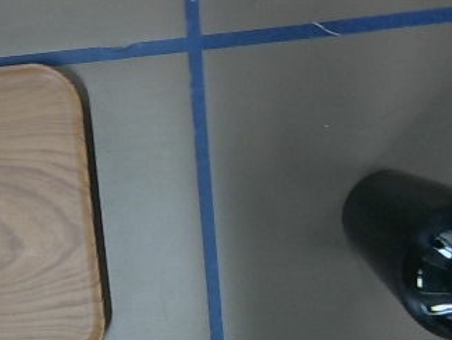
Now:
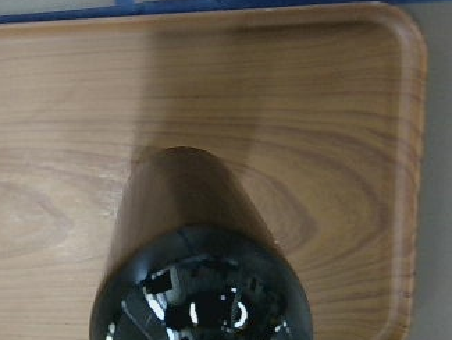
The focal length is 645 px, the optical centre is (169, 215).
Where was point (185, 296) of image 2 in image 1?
out of view
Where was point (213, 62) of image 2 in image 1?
out of view
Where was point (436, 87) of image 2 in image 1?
[103, 128]
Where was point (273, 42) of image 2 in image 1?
out of view
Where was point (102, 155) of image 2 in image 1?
out of view
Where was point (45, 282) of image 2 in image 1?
out of view
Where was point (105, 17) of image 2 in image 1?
out of view
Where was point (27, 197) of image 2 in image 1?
out of view
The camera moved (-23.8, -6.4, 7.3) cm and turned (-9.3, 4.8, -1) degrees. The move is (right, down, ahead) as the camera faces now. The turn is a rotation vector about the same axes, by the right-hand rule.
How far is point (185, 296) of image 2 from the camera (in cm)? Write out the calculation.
Match in image 1: out of view, so can't triangulate
Depth by eye ~ 19.7 cm
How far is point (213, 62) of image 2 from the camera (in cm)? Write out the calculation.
Match in image 1: out of view, so can't triangulate
Depth by eye ~ 36.2 cm
